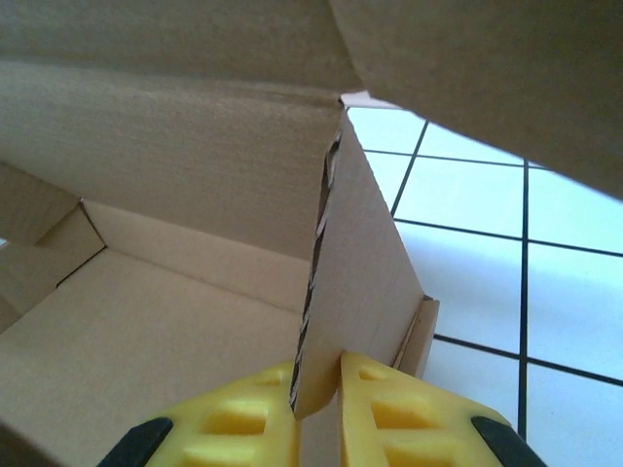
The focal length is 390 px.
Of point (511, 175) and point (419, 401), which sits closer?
point (419, 401)

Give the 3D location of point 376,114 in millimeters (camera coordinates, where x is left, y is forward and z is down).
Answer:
(-77, 454, -146)

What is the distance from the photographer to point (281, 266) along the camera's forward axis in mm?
220

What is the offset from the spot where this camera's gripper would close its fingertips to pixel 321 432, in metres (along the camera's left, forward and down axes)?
(-0.003, 0.099, 0.063)

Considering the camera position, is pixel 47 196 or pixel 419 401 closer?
pixel 419 401

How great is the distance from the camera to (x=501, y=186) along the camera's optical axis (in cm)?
32.7

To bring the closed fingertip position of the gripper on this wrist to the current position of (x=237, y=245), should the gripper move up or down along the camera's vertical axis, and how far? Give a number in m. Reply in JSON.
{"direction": "up", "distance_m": 0.030}

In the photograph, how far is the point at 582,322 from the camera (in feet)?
0.737

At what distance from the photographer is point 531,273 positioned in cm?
25.6

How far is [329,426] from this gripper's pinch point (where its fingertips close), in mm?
117

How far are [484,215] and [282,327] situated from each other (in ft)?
0.595

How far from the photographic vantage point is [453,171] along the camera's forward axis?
13.83 inches

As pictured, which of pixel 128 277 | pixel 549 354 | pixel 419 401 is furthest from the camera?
pixel 128 277

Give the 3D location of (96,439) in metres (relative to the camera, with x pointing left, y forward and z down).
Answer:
(0.116, 0.207, 0.110)

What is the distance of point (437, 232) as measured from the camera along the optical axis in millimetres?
296

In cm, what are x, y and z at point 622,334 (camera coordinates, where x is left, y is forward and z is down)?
(-17.7, 21.7, 5.5)

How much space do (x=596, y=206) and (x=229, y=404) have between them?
330 millimetres

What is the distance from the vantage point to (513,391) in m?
0.201

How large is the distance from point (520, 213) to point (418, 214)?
0.078 m

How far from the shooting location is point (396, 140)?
405 millimetres

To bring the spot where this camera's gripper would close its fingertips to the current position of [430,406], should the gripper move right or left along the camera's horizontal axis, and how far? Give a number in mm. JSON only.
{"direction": "right", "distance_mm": 19}

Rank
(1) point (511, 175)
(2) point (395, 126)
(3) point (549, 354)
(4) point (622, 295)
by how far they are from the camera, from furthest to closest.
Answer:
(2) point (395, 126)
(1) point (511, 175)
(4) point (622, 295)
(3) point (549, 354)

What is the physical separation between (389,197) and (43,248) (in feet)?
0.901

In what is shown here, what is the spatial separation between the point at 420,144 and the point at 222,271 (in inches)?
9.84

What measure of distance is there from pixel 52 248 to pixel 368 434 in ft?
0.997

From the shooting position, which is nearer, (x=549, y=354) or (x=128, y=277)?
(x=549, y=354)

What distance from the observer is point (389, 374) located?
3.14 inches
